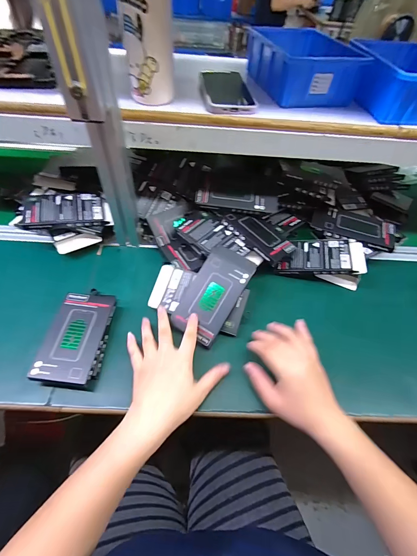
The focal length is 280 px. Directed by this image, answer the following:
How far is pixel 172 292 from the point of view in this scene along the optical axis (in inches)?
17.99

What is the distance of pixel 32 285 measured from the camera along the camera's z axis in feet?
2.119

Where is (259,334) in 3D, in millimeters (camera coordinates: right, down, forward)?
(75, 82, 403)

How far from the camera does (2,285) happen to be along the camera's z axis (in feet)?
1.937

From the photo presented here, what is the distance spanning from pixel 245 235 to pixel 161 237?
15.8 cm

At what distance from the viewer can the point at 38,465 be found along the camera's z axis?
64.0 cm

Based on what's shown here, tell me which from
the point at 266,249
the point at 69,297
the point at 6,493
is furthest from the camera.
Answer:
the point at 6,493

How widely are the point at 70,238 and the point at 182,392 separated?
0.351 meters

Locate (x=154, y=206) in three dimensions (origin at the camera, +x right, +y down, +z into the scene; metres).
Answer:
(-0.106, -0.142, 0.545)

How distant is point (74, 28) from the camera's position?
10.29 inches

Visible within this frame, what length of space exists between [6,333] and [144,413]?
0.473m

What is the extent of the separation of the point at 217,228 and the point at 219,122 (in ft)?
0.561

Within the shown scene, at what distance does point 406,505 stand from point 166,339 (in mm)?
328

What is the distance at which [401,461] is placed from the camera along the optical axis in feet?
2.845

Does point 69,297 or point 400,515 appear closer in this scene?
point 400,515

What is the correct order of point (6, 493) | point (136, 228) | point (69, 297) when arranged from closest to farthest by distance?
point (69, 297) → point (136, 228) → point (6, 493)

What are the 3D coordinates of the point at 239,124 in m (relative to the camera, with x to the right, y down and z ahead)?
(0.045, -0.223, 0.400)

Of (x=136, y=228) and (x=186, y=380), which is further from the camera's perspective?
(x=136, y=228)

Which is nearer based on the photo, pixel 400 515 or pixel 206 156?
pixel 400 515

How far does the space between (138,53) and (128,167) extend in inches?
5.73

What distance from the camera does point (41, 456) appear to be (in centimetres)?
65.1

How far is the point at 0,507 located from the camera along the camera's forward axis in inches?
22.38

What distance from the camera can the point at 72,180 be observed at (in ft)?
1.832
